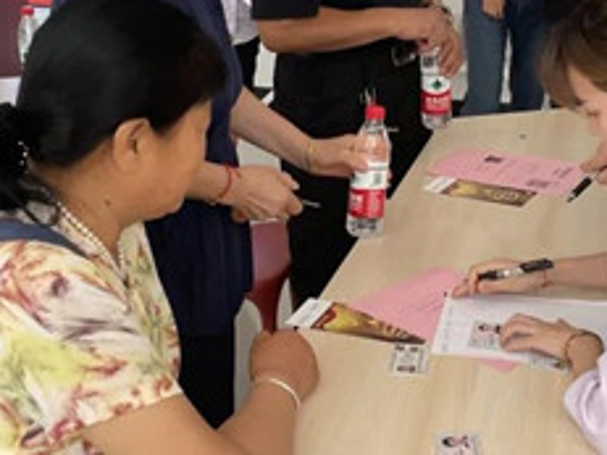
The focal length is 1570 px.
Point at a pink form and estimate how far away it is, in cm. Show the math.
Location: (419, 306)
Opposite edges: (366, 295), (516, 364)
Apparent span = √((516 - 366)² + (364 - 295)²) = 165 px
Actual span ≈ 22.7 cm
Depth = focal length × actual span / apparent span = 1570 × 22.7 / 165 = 216.0 cm
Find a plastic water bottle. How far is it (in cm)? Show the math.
Location: (371, 177)
Opposite edges: (363, 235), (379, 106)
Apparent span = √((379 - 363)² + (235 - 106)²) = 130 px
Actual span ≈ 19.4 cm
Depth = focal length × actual span / apparent span = 1570 × 19.4 / 130 = 234.3 cm
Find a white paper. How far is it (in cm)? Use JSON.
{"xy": [500, 309], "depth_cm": 215.0}
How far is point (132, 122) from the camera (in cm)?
166.5
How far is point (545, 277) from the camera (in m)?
2.189
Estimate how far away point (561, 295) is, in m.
2.187
